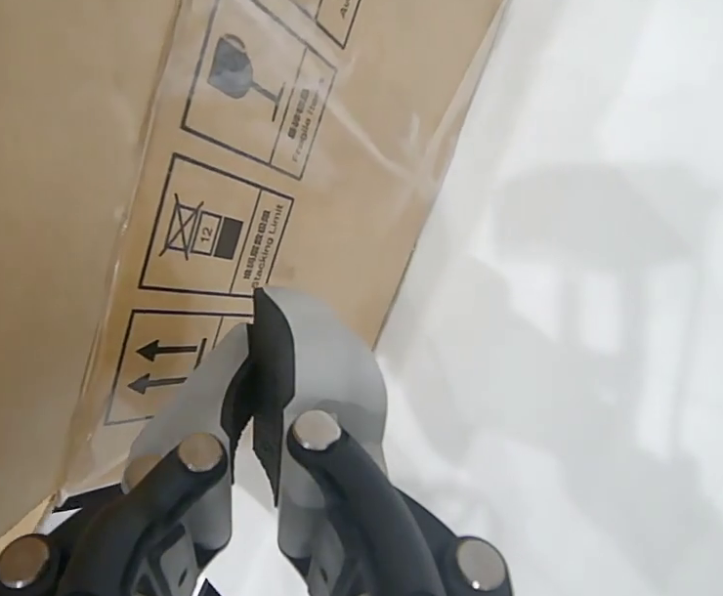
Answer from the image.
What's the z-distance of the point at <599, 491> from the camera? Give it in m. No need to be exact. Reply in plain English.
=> The camera sees the point at <599, 491> at a depth of 0.20m.
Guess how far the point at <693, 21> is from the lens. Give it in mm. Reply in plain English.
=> The camera sees the point at <693, 21> at a depth of 186mm.
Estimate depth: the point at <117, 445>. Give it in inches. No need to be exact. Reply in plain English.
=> Seen from the camera, the point at <117, 445> lies at a depth of 5in.
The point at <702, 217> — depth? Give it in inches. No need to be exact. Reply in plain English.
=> From the lens, the point at <702, 217> is about 7in away.
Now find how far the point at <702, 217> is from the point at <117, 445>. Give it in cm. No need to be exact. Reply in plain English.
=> A straight line from the point at <117, 445> to the point at <702, 217> would be 21cm long.
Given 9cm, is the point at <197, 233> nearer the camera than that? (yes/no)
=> No.
